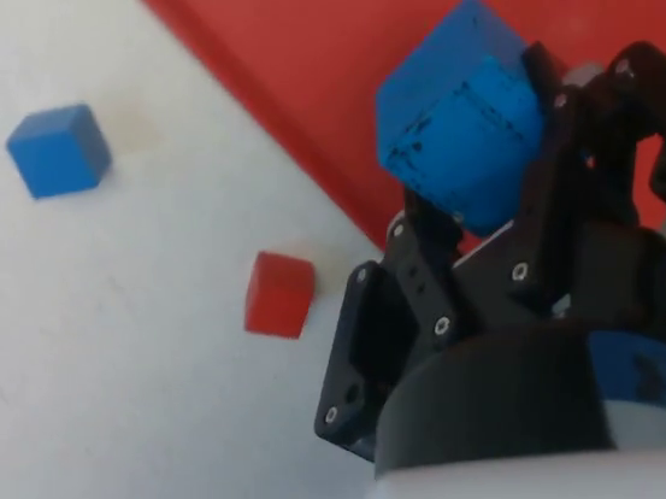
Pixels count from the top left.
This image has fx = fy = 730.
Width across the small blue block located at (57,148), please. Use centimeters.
Roughly 3.8 centimeters.

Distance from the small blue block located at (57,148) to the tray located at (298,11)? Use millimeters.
Somewhere around 115 millimeters.

